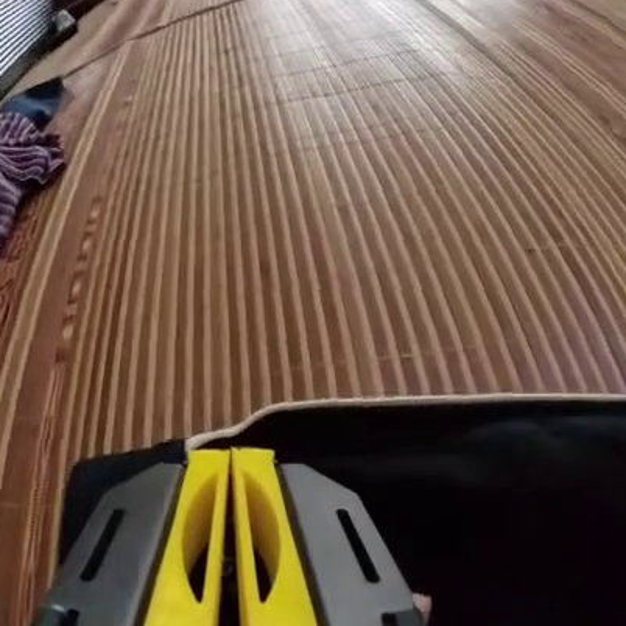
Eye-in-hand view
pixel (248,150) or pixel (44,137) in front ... Pixel (248,150).
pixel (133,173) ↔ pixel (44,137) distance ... 10.8 inches.
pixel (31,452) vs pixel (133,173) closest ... Pixel (31,452).
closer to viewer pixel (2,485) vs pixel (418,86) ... Pixel (2,485).
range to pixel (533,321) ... 13.9 inches.
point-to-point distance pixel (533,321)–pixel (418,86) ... 16.4 inches.
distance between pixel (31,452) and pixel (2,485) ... 1.7 inches.
